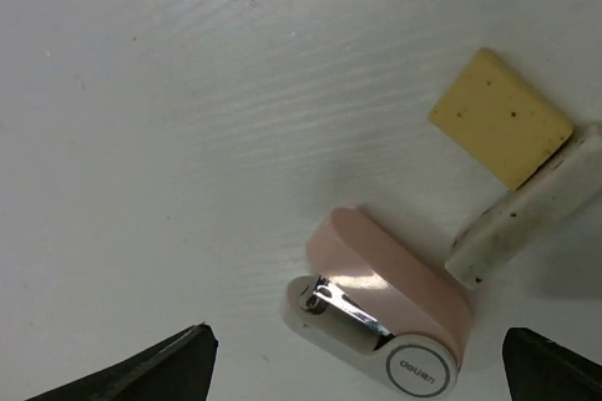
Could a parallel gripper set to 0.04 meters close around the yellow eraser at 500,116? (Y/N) Y.
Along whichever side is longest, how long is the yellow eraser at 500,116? 0.032 meters.
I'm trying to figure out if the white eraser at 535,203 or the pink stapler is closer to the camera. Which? The white eraser.
